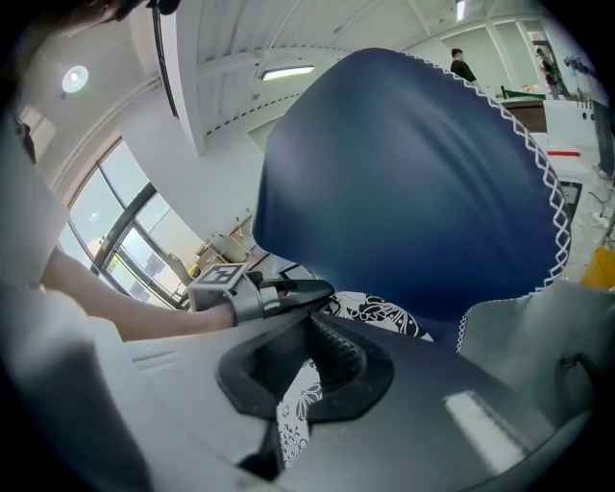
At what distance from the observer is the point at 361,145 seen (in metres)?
0.128

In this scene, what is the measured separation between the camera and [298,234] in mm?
300

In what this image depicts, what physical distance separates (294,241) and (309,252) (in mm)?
42

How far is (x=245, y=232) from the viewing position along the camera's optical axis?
284.7 cm

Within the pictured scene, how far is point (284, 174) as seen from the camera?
0.766 feet

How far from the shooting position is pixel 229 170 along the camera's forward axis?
2.722 meters

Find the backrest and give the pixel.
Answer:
(404, 182)

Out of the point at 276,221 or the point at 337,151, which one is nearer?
the point at 337,151

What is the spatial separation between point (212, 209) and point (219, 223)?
31.8cm

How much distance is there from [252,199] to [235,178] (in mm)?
594

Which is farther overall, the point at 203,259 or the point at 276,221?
the point at 203,259

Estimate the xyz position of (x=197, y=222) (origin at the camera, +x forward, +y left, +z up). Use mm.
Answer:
(2564, 2344, 435)

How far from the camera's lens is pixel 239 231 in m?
1.200

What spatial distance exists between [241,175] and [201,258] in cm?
193.5

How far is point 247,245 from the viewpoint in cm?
291.5

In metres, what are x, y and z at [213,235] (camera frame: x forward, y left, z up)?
(2.714, 2.017, 0.155)

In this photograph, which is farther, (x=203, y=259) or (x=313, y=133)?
(x=203, y=259)

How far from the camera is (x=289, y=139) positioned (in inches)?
7.61
